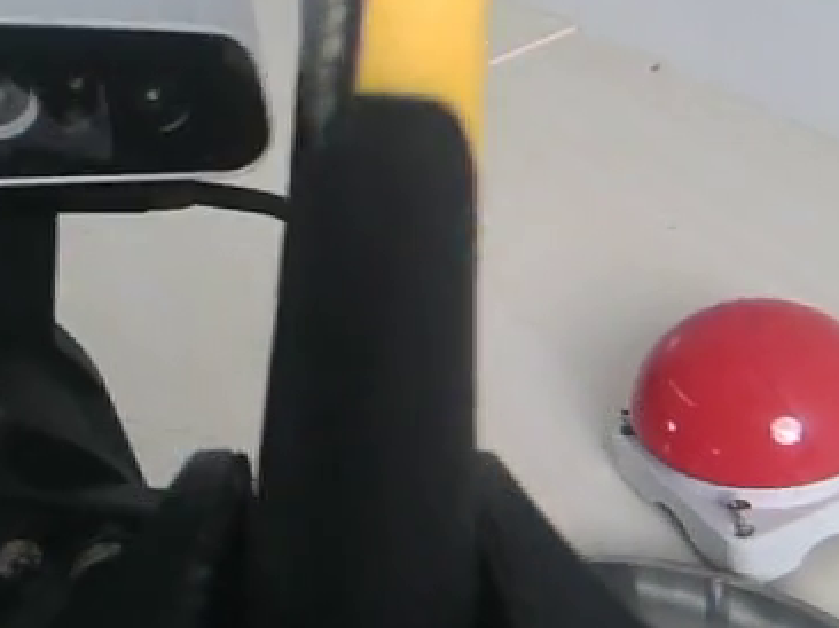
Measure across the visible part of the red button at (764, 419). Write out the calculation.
True size ≈ 7.0 cm
Edges: (764, 299), (764, 487)
Size in the image = 487 - 299 = 188 px
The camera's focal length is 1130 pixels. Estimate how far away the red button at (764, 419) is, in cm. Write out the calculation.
Depth = focal length * true size / size in the image = 1130 * 7.0 / 188 = 42.1 cm
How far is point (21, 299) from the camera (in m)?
0.19
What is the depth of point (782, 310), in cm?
41.7
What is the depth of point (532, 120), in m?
0.79
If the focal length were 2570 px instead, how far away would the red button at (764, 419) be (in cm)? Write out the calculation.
Depth = focal length * true size / size in the image = 2570 * 7.0 / 188 = 95.7 cm
